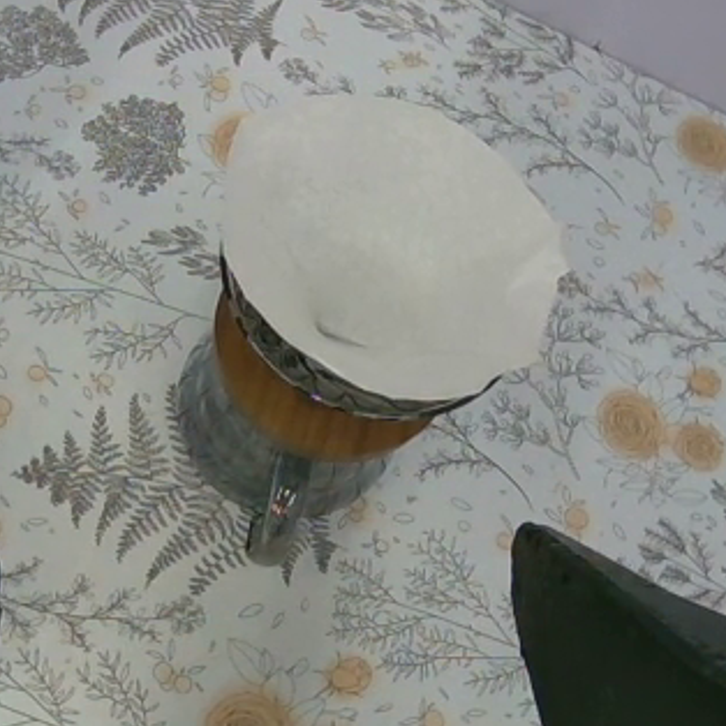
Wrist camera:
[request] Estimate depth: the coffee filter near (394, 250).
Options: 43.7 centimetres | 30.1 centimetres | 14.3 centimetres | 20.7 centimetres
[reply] 30.1 centimetres
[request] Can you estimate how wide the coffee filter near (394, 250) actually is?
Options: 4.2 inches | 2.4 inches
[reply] 4.2 inches
